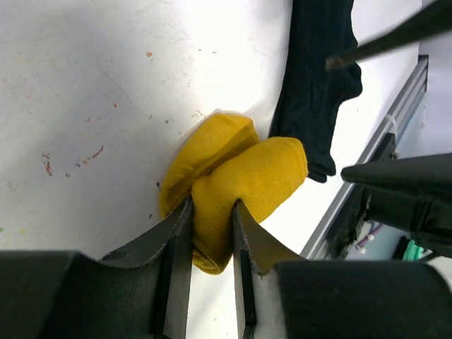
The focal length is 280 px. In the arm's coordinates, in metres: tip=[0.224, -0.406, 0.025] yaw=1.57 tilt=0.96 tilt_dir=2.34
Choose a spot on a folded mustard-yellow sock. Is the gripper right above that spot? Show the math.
Folded mustard-yellow sock: at (254, 176)
Spot straight below the gripper: (193, 195)
Gap right in the picture ≈ 0.014 m
Gap up in the picture ≈ 0.016 m
Picture right, in the arm's axes = (cos(yaw), sin(yaw)) = (cos(1.57), sin(1.57)) = (0.001, 1.000)
Picture up, in the arm's axes = (-sin(yaw), cos(yaw)) = (-1.000, 0.001)
Move = gap right × picture right + gap up × picture up = 0.014 × (0.001, 1.000) + 0.016 × (-1.000, 0.001) = (-0.016, 0.014) m
Target = tip + move = (0.224, -0.406) + (-0.016, 0.014) = (0.208, -0.392) m
Length of the move = √((-0.016)² + 0.014²) = 0.021 m
Lined up (within 0.02 m)? 0.021 ≥ 0.02, so no
